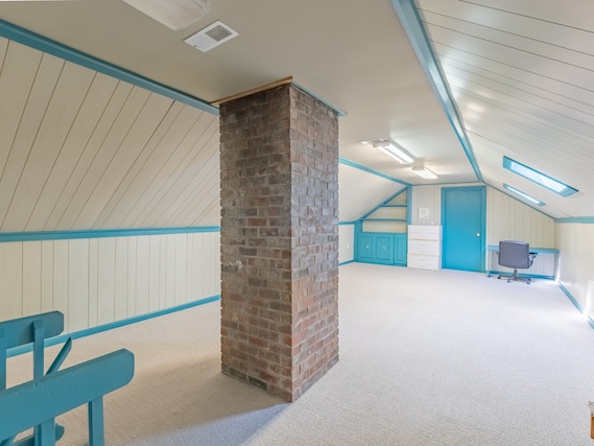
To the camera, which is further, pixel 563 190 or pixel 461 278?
pixel 461 278

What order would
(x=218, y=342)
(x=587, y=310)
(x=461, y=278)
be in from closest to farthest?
(x=218, y=342)
(x=587, y=310)
(x=461, y=278)

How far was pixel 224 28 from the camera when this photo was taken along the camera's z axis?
4.94ft

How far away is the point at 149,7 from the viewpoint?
129 centimetres

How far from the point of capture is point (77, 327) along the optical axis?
10.7 ft

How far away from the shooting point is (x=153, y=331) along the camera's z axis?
3.45m

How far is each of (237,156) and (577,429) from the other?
9.21 feet

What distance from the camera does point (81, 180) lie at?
8.66ft

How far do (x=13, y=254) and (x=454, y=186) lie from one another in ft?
26.2

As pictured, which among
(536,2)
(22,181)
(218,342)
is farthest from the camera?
(218,342)

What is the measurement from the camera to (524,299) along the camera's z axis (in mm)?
4882

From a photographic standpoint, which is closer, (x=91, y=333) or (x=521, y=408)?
(x=521, y=408)

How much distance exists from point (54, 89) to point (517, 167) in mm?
4520

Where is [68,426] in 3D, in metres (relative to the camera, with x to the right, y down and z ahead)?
(-1.37, 1.22, 1.88)

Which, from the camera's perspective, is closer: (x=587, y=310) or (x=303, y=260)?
(x=303, y=260)

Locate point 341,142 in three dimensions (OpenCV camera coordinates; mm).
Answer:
(542, -972, 3798)

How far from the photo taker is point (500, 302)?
4689mm

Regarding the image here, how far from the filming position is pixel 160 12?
1.32 metres

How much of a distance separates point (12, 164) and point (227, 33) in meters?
1.84

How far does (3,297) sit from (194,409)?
2172 millimetres

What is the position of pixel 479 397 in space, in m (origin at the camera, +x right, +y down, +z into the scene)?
(1.29, 1.23, 2.22)

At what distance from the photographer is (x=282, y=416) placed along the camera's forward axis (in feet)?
6.57

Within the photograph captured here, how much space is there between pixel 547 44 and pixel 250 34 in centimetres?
127
